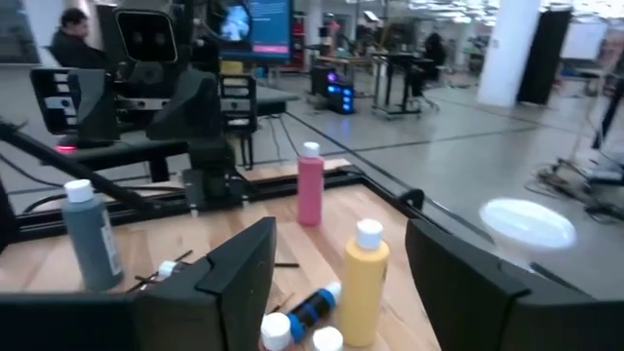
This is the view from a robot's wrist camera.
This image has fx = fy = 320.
<question>Sweeping your eyes across this photo in one direction, from which side, right or left, should you start so that the round white cap at (x=79, y=189) is seen before the white-capped blue bottle at (x=317, y=306)?</question>
<answer>Left</answer>
<question>Moving from the round white cap at (x=79, y=189) to the white-capped blue bottle at (x=317, y=306), does the horizontal pixel coordinate increase?</question>
<answer>Yes</answer>
<question>Reading the photo row by row from the top, which of the white-capped blue bottle at (x=317, y=306) or the round white cap at (x=79, y=189) would you reach first?</question>
<answer>The round white cap</answer>
